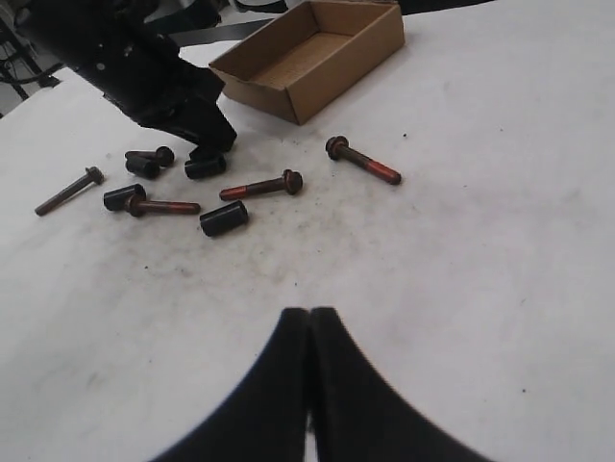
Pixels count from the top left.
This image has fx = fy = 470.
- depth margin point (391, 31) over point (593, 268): 22 cm
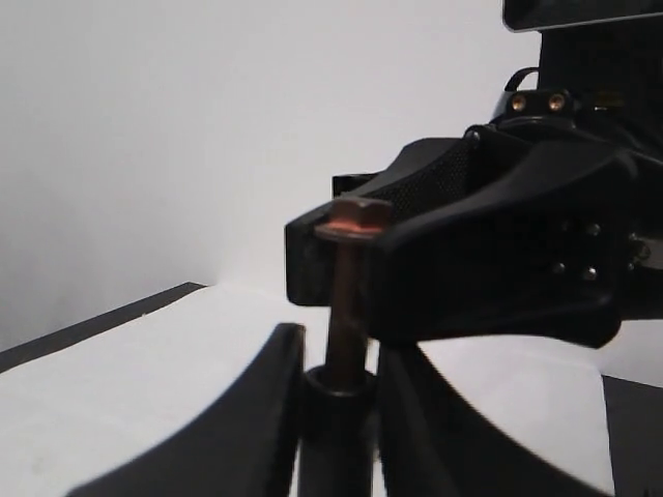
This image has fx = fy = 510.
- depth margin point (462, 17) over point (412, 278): 55 cm
